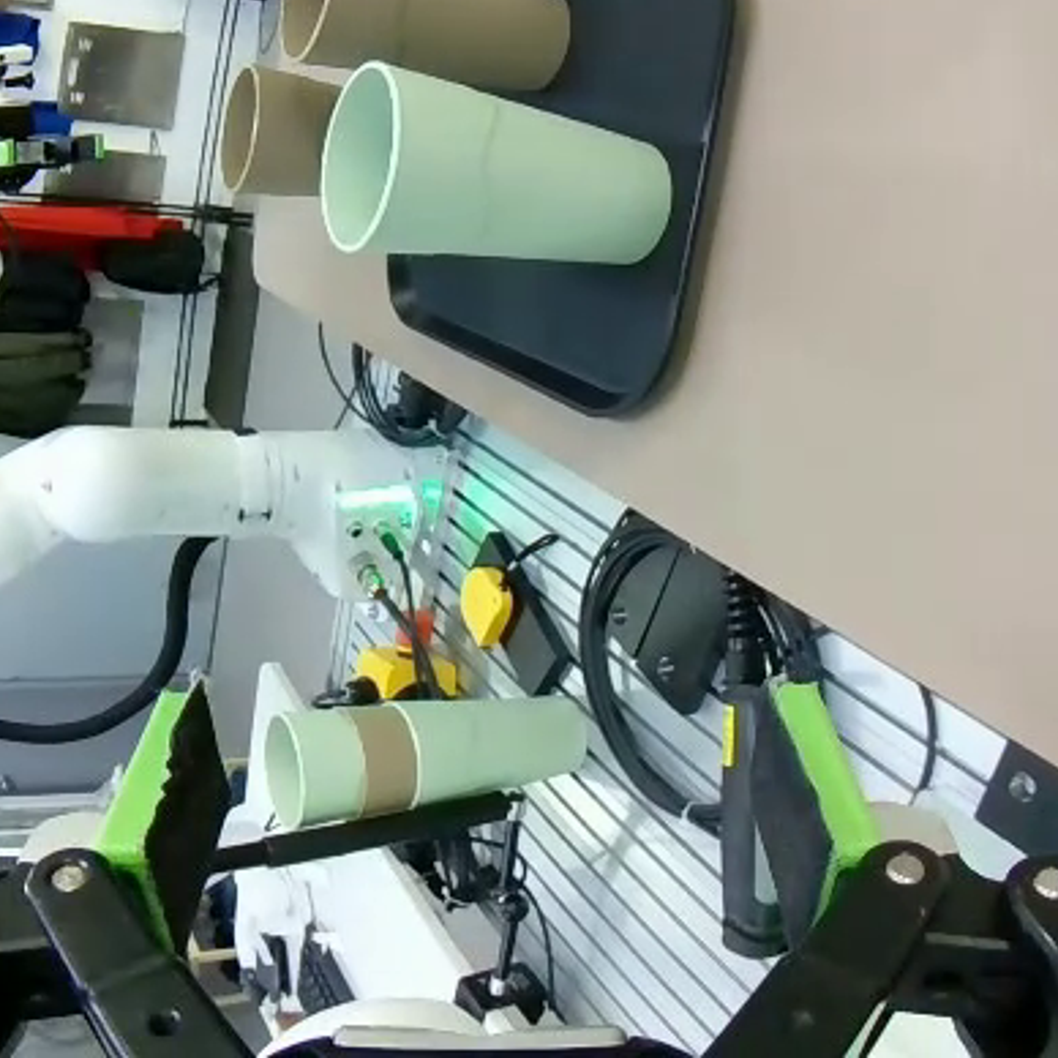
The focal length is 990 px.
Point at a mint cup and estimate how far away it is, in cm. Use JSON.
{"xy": [497, 164], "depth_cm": 42.2}
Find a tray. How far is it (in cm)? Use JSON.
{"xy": [685, 44], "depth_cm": 46.8}
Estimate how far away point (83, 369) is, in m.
3.876
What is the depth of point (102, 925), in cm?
8.7
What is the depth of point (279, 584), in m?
3.613
